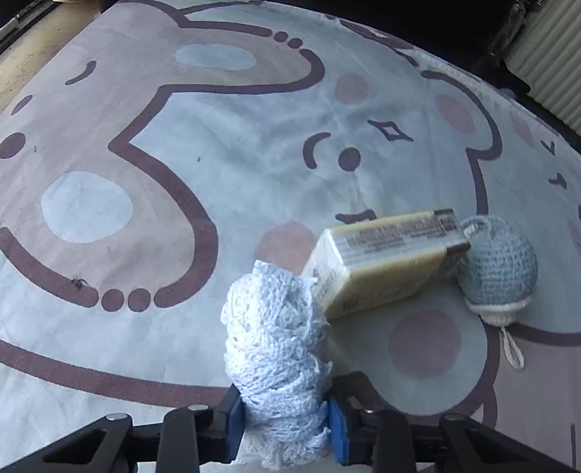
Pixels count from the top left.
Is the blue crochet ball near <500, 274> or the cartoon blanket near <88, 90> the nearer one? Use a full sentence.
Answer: From the camera's viewpoint, the closer of the blue crochet ball near <500, 274> and the cartoon blanket near <88, 90> is the blue crochet ball.
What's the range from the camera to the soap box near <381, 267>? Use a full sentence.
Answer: From where the picture was taken, the soap box near <381, 267> is about 15.2 centimetres away.
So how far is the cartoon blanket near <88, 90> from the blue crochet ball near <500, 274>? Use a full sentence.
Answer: Taking depth into account, the cartoon blanket near <88, 90> and the blue crochet ball near <500, 274> are 30.7 centimetres apart.
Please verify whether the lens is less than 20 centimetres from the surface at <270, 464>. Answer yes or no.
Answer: yes
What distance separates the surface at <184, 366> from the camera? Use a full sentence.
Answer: Measured from the camera, the surface at <184, 366> is 16.3 centimetres away.
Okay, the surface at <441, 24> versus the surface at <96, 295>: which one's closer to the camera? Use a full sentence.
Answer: Between the surface at <441, 24> and the surface at <96, 295>, the lens is nearest to the surface at <96, 295>.
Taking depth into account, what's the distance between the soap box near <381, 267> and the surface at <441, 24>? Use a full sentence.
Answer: A string stretched from the soap box near <381, 267> to the surface at <441, 24> would measure 65.5 centimetres.
